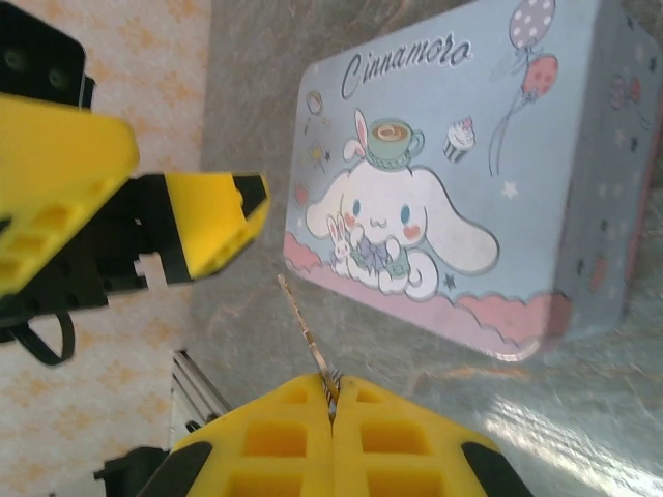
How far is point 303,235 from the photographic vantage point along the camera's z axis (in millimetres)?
247

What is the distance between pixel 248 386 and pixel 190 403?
0.793 feet

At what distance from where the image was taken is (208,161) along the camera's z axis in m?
0.62

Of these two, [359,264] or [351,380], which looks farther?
[359,264]

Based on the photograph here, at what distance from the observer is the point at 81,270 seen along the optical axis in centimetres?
17.3

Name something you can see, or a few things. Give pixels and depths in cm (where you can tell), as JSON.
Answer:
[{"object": "key", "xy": [306, 328]}, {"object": "tin", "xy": [456, 175], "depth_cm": 15.6}]

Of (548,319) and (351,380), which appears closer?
(351,380)

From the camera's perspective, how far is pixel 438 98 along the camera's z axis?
0.16m

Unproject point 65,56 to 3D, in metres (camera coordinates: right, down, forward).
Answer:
(-0.127, -0.089, 0.188)

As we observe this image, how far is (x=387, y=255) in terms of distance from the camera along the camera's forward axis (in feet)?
0.61

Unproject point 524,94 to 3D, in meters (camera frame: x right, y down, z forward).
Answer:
(0.063, -0.050, 0.134)

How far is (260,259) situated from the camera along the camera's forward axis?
1.523 feet

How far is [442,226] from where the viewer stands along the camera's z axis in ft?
0.53

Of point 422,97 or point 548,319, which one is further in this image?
point 422,97

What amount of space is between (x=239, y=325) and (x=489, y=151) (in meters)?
0.42

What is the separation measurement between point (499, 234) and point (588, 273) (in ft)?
0.12

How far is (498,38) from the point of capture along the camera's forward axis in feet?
0.47

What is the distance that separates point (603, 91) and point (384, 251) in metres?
0.10
